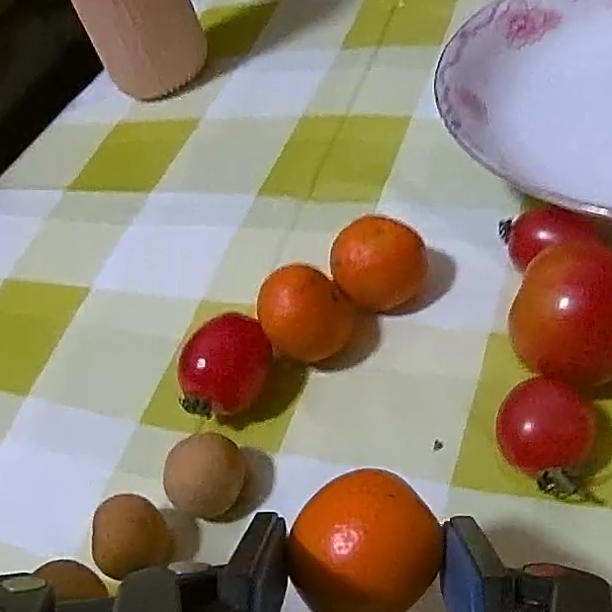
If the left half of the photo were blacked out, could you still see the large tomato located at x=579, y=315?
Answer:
yes
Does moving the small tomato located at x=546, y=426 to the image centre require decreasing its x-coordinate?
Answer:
yes
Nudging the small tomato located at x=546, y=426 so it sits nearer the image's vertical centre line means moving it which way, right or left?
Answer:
left
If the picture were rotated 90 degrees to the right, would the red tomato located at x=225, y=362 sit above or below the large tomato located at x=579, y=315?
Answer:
above
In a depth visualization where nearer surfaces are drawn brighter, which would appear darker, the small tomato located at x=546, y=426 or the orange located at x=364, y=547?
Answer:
the small tomato
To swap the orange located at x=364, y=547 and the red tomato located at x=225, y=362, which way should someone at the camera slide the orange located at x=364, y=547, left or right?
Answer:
left
